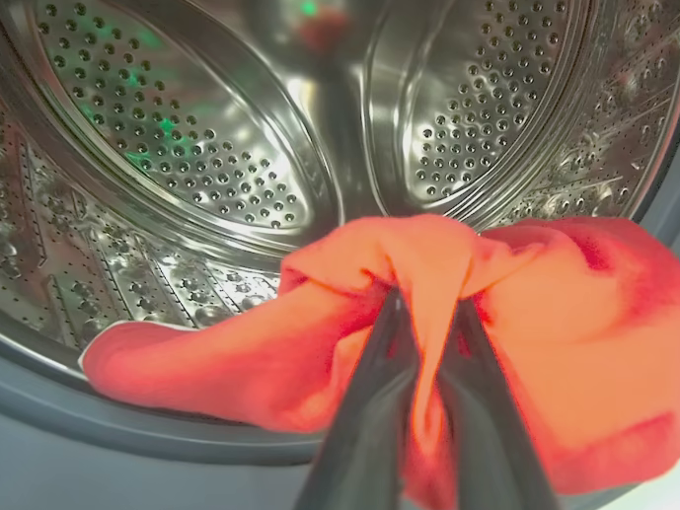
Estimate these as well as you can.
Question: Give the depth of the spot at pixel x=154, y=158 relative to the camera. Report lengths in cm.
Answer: 47.7 centimeters

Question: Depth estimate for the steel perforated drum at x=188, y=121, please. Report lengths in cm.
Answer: 46.2 centimeters

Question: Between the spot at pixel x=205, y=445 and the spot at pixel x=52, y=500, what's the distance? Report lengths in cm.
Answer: 6.1 centimeters

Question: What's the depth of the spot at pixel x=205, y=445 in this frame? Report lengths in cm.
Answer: 23.3 centimeters

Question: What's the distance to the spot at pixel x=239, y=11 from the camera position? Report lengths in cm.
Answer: 41.0 centimeters

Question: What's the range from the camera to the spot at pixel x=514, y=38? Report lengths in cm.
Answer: 37.2 centimeters

